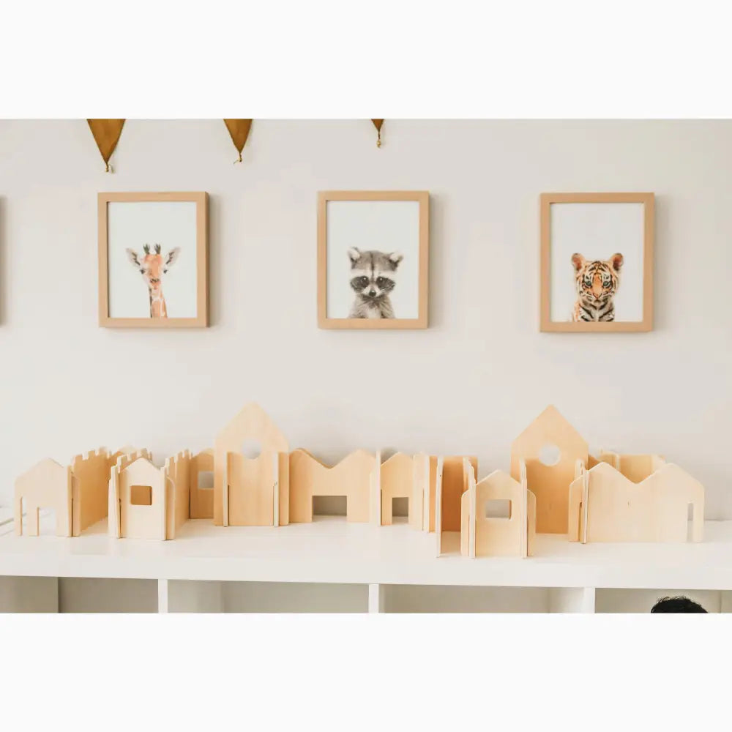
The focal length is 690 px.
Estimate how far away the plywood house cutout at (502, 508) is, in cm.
127.0
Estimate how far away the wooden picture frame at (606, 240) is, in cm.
154.6
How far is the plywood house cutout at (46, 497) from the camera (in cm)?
136.6
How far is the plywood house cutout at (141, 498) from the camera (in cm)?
135.5
